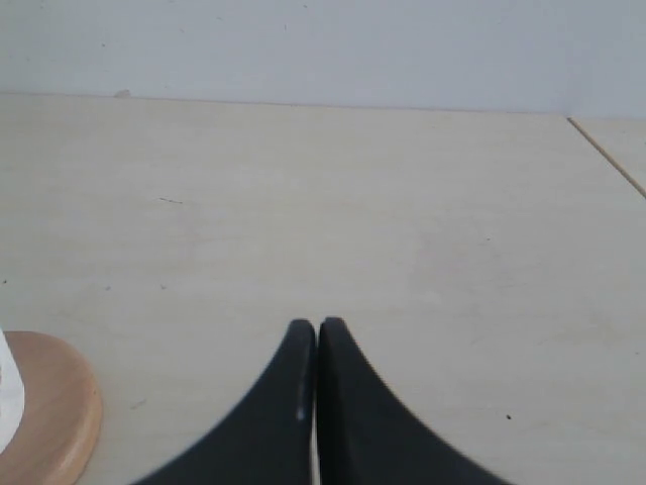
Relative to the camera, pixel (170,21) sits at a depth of 23.5 inches.
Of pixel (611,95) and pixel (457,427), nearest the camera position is pixel (457,427).
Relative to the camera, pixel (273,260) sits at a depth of 15.4 inches.
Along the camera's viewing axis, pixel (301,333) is 4.2 inches out.
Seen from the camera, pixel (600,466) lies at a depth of 10.4 inches.
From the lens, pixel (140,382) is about 11.7 inches away.
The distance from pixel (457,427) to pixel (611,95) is 21.3 inches.
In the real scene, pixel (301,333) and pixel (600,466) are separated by 9.5 inches, point to point.
